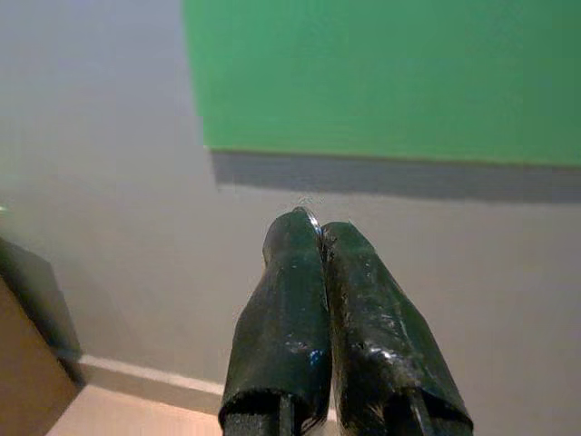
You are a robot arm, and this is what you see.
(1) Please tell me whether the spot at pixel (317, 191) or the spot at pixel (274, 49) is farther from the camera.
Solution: The spot at pixel (317, 191)
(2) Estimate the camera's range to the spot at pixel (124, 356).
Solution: 31.7 in
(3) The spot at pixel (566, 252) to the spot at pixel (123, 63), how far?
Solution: 21.4 in
